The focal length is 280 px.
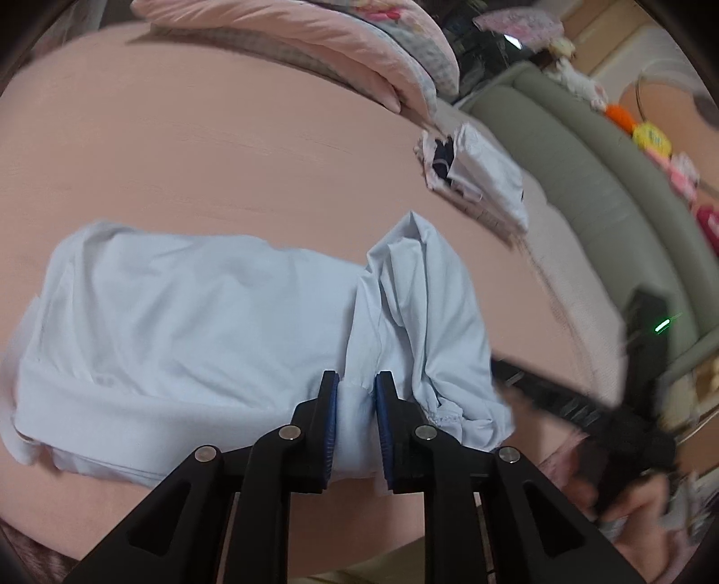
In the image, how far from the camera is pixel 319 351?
0.14 metres

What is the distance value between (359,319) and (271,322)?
46 mm

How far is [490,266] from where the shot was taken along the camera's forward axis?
38.9 centimetres

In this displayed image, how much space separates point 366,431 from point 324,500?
0.228ft

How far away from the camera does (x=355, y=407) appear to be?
0.12 metres

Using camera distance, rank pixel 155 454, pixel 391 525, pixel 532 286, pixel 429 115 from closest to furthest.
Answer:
pixel 155 454
pixel 391 525
pixel 532 286
pixel 429 115

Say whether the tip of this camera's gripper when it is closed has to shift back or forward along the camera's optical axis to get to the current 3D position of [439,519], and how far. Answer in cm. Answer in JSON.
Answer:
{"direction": "back", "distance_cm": 8.6}

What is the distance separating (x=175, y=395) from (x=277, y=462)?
0.236ft

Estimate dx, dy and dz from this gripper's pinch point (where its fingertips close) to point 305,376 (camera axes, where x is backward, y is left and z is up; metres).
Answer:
(-0.001, 0.025, 0.000)

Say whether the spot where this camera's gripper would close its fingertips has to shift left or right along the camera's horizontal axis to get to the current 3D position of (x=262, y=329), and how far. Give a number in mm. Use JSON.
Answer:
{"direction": "left", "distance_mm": 47}

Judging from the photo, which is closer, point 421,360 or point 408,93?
point 421,360

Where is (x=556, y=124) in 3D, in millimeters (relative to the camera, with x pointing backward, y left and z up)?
(-796, -893, 809)

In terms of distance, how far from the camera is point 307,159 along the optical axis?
30.0cm

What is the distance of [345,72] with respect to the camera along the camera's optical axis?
0.54m

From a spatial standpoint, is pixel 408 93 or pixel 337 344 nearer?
pixel 337 344

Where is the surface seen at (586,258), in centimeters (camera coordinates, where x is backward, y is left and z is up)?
(-63.7, -71.4, 14.3)

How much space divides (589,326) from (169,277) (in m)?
0.69

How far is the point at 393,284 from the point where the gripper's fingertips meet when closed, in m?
0.05

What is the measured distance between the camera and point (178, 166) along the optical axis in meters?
0.20

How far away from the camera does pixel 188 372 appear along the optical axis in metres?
0.11

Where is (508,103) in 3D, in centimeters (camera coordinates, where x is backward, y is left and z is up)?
(-99.8, -79.1, 105.4)

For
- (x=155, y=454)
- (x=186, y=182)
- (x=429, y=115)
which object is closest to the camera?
(x=155, y=454)

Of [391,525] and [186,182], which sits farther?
[186,182]

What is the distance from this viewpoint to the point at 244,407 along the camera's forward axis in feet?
0.37

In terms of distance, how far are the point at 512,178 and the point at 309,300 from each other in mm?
484

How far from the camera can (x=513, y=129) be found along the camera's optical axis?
3.221 feet

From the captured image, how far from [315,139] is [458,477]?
1.318ft
